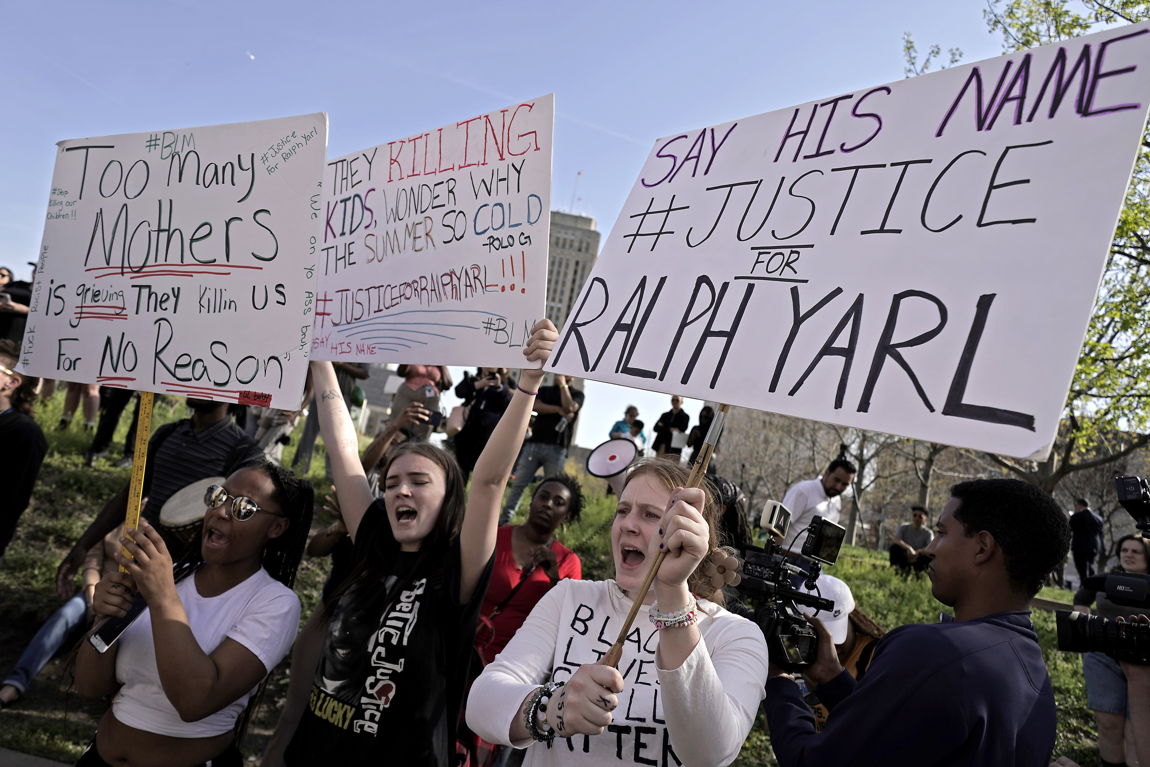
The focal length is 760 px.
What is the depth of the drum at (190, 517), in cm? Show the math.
Edges: (218, 476), (168, 543)
Real size ≈ 32.7 cm
Apparent size = √((218 − 168)² + (543 − 476)²) = 84 px
Distance from the camera = focal length × real size ÷ apparent size = 760 × 32.7 ÷ 84 = 295.9 cm
